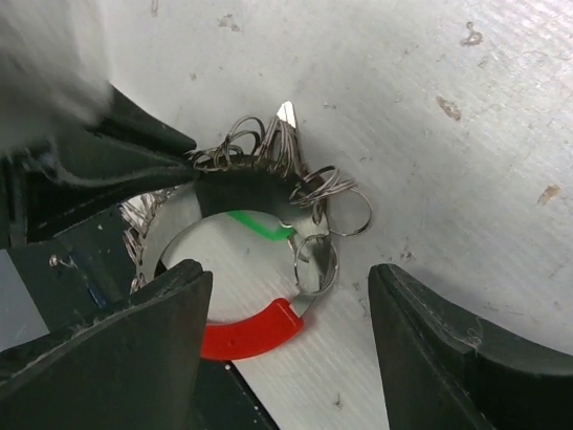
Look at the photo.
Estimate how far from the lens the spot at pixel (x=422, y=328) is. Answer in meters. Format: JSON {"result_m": 0.087}
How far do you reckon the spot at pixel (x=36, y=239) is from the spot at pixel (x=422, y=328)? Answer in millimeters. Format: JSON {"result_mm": 157}
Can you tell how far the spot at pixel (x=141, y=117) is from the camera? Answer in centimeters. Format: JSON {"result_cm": 17.7}
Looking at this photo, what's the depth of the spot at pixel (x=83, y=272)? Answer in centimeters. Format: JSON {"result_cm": 30.8}
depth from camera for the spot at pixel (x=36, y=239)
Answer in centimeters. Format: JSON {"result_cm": 18.1}
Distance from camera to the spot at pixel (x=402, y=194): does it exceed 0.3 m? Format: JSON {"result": false}
